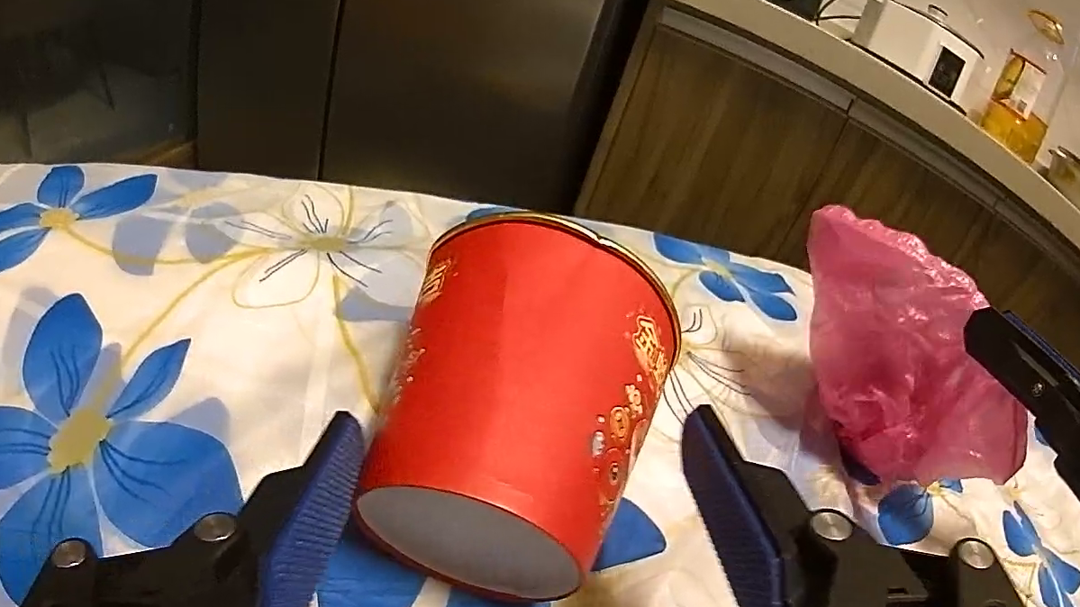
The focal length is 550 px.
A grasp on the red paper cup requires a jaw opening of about 2 inches.
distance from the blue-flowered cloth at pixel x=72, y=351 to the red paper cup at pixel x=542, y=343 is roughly 6 inches
